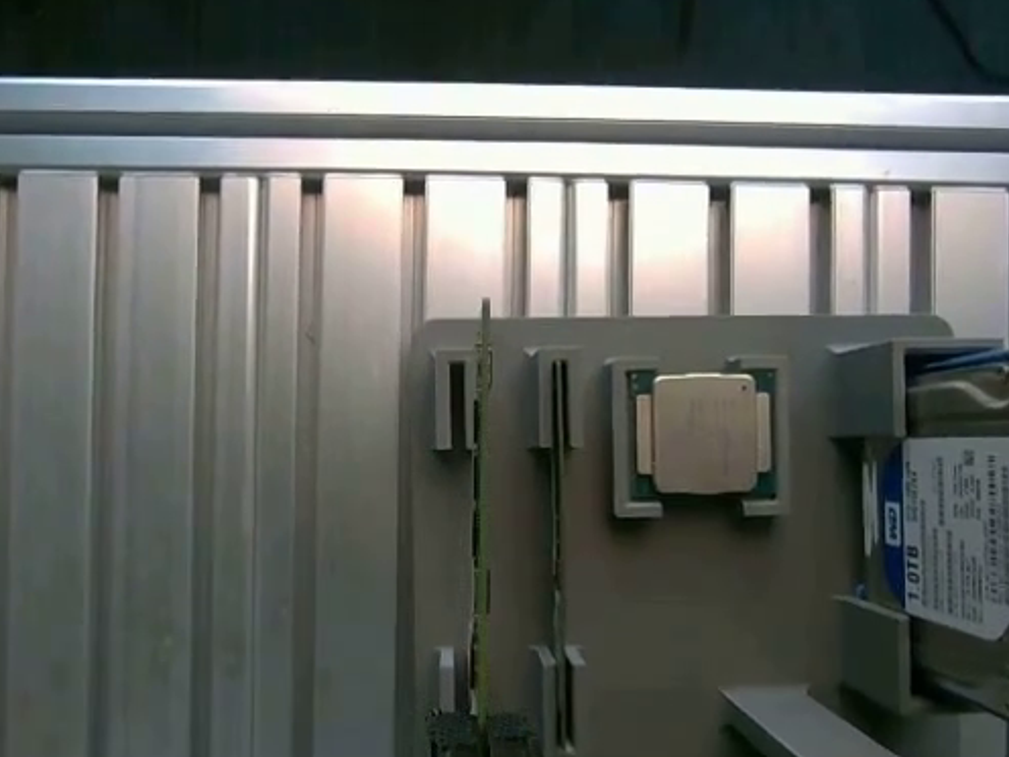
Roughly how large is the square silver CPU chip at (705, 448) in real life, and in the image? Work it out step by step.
Actual size ≈ 4.3 cm
Edge pixels: (705, 373), (705, 493)
Size in the image = 493 − 373 = 120 px
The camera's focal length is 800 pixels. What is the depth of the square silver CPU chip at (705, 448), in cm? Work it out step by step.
Depth = focal length × actual size / size in the image = 800 × 4.3 / 120 = 28.7 cm
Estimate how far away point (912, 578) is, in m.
0.27
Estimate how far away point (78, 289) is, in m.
0.31
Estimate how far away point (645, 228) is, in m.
0.31
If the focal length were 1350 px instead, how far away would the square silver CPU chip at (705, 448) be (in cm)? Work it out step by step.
Depth = focal length × actual size / size in the image = 1350 × 4.3 / 120 = 48.4 cm
